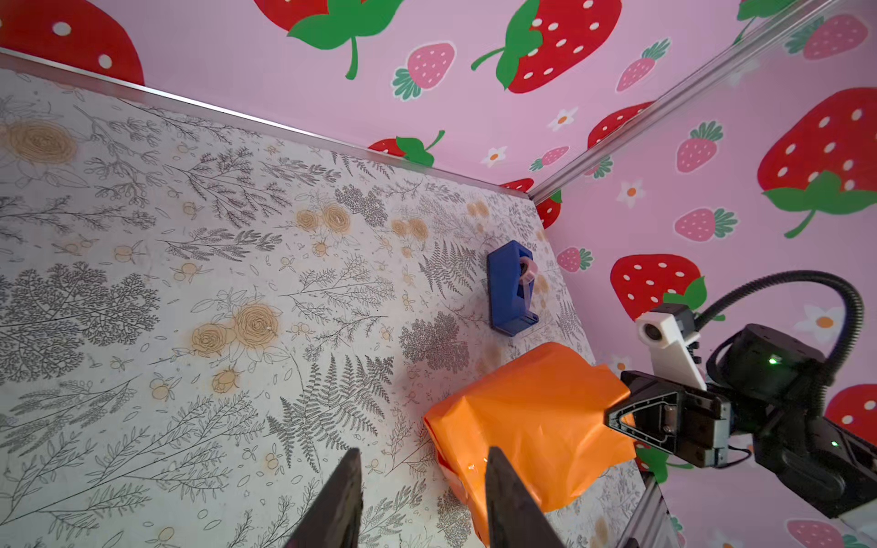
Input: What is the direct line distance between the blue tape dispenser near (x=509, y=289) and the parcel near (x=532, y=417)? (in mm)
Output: Looks like 252 mm.
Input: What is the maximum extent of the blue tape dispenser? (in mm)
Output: Around 157 mm long.
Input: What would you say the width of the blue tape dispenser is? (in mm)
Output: Something like 78 mm.
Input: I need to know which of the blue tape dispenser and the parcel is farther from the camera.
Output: The blue tape dispenser sits farther back.
